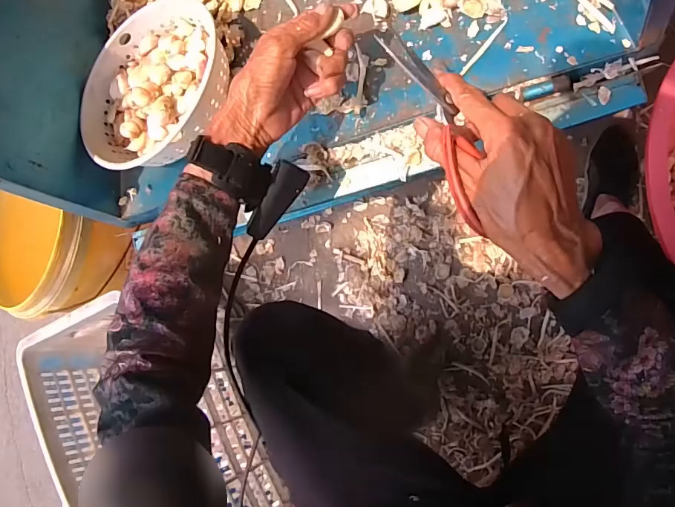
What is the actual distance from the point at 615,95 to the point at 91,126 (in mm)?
571

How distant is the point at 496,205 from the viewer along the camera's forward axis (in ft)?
0.875

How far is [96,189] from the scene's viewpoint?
0.494 m

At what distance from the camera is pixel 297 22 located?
12.98 inches

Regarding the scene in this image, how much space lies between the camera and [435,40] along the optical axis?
0.407 m

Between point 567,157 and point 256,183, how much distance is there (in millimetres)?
236

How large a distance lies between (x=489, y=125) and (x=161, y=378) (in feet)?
0.900

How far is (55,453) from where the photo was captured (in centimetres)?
62.5

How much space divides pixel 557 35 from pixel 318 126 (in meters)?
0.251

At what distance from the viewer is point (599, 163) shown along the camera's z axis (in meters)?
0.649

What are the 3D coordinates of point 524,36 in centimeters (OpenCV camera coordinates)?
(17.7, -19.9, 37.0)

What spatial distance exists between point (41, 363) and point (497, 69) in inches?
32.80

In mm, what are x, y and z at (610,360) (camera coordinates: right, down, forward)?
(171, 77, 252)

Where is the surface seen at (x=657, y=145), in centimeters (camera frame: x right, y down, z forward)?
(31.6, -9.2, 36.3)

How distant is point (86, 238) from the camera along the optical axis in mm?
613

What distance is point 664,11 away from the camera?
26.9 centimetres

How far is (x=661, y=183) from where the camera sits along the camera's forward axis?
1.202 ft

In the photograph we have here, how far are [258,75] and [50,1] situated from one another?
1.218 ft
